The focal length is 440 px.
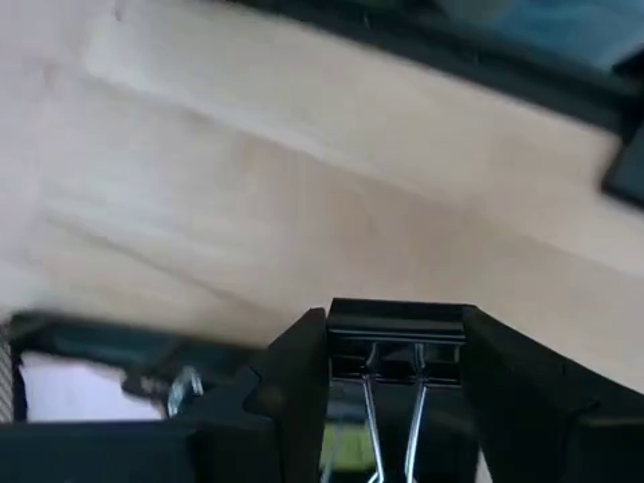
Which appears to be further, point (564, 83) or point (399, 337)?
point (564, 83)

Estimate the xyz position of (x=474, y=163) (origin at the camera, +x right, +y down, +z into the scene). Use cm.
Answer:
(5.7, -2.9, 15.9)

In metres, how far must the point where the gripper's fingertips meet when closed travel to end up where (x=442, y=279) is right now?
0.067

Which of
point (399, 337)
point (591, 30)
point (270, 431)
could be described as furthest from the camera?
point (591, 30)

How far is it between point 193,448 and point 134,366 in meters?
0.173

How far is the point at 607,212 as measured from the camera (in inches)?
5.99

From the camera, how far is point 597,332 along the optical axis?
0.159 m

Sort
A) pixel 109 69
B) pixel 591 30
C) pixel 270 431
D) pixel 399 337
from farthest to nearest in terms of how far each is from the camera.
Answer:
pixel 109 69
pixel 591 30
pixel 399 337
pixel 270 431

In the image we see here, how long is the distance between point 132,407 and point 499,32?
0.219 meters

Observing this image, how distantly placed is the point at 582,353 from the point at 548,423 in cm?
12.1

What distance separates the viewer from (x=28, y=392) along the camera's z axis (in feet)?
0.703

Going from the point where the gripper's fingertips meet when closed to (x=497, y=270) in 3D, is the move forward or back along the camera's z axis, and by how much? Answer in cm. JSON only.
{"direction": "forward", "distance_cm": 5.4}

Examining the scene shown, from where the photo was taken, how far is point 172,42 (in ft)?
0.577

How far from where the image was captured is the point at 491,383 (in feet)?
0.262

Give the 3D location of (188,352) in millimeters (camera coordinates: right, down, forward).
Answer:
(-57, 47, 188)

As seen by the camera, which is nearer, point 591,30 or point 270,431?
point 270,431

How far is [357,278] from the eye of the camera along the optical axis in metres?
0.174

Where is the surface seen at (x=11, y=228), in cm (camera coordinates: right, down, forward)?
(-14.0, -0.6, 20.3)

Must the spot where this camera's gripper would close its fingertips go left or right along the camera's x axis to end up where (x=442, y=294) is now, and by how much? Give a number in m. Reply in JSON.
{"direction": "right", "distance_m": 0.031}

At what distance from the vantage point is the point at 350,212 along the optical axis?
0.171 meters

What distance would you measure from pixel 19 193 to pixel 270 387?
18.9 centimetres

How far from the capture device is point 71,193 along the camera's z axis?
195 millimetres

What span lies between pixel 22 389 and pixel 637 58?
29.5 centimetres

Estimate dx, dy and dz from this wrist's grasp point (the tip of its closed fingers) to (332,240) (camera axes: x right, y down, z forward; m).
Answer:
(-0.012, -0.020, 0.066)

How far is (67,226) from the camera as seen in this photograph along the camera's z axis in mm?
197

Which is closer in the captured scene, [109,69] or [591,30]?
[591,30]

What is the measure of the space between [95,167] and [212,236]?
0.195ft
